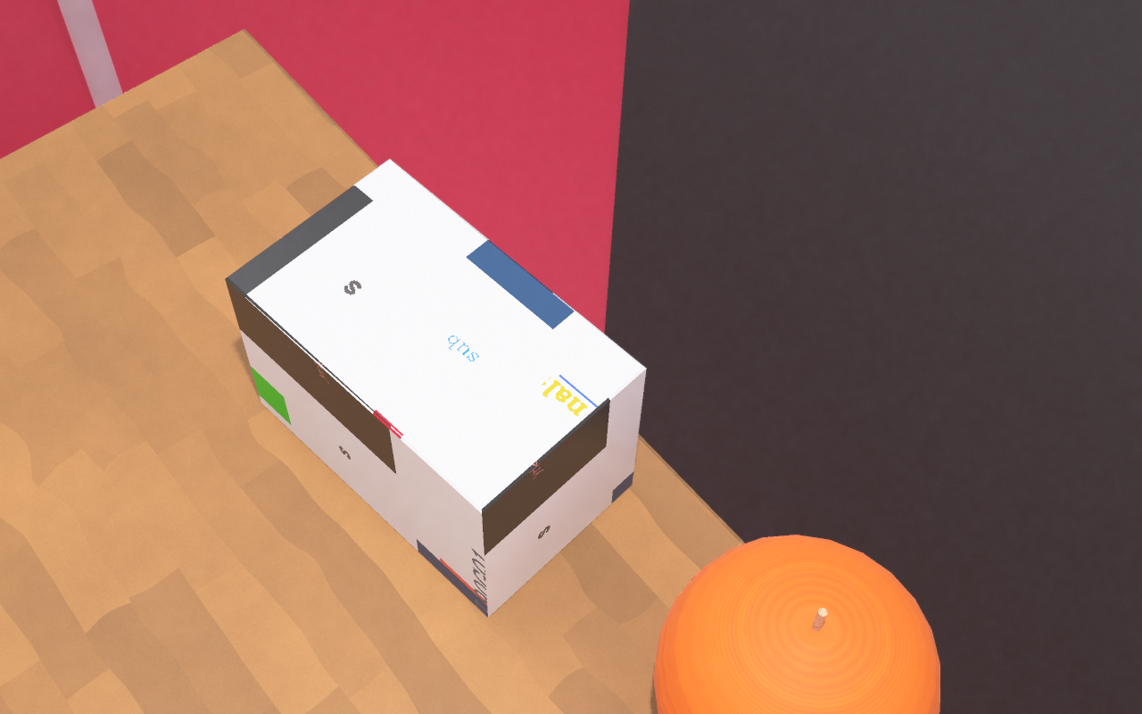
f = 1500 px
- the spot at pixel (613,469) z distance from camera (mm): 492
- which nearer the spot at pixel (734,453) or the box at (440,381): box at (440,381)
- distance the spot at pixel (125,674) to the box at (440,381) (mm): 142
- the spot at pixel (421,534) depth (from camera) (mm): 487
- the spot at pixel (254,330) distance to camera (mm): 481
